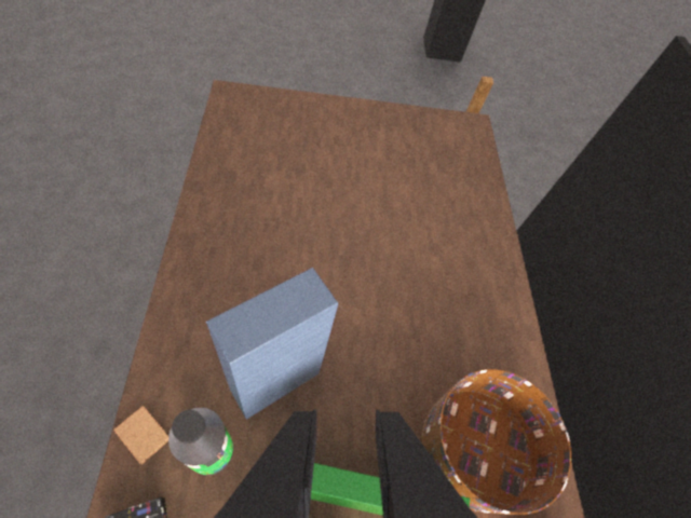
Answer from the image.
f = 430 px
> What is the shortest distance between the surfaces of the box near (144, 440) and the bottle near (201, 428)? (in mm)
28 millimeters
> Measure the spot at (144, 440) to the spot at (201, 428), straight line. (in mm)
199 millimeters
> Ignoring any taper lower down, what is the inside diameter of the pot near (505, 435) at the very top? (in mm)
168 millimeters
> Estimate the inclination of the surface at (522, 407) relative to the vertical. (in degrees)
3 deg
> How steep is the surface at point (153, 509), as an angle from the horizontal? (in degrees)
0 deg
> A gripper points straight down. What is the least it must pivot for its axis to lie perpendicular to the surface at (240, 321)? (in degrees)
0 deg
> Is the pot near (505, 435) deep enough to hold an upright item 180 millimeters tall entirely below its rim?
No
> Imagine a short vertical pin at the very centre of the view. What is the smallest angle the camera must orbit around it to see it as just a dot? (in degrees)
33 deg
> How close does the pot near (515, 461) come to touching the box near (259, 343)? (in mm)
168 millimeters
